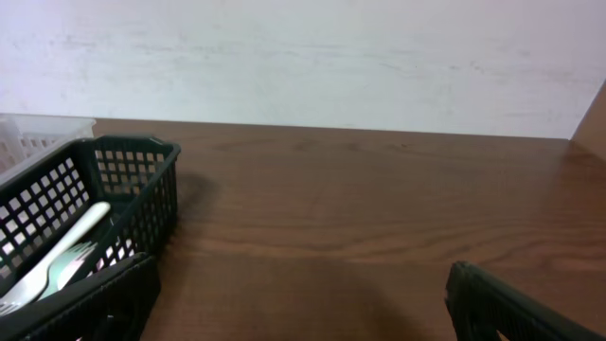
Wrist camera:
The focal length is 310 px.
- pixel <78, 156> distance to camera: 13.5 in
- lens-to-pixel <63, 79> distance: 22.3 in
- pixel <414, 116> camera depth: 24.5 in
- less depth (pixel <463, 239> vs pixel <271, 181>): pixel <463, 239>
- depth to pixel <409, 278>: 12.1 in
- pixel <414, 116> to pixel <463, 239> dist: 12.8 in
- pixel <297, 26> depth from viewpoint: 20.8 in
